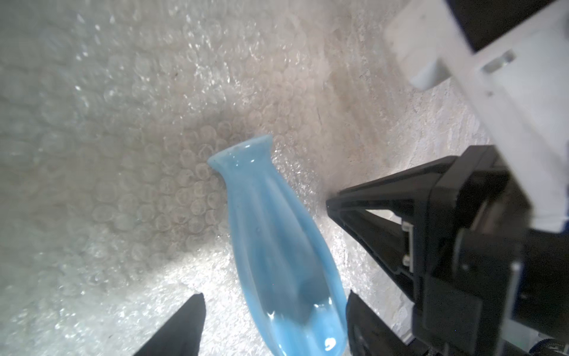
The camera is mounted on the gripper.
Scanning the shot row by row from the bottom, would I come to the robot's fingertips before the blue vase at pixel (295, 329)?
no
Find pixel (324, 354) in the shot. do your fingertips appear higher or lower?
higher
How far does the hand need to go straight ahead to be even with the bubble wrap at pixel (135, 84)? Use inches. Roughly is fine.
2in
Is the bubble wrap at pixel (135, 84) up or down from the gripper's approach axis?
up
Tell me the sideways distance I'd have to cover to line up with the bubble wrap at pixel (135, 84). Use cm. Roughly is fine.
7cm to the left
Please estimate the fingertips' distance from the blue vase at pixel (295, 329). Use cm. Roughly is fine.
3cm
